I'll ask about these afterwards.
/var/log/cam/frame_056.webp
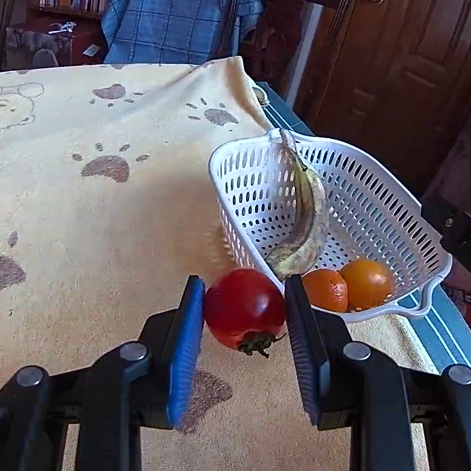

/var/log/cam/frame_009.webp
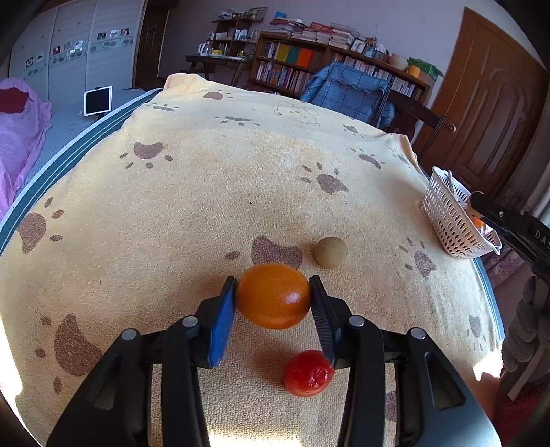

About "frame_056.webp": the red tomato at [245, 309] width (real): 3.0 centimetres
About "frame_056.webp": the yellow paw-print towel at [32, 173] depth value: 27.9 centimetres
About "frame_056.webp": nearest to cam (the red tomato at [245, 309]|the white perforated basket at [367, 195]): the red tomato
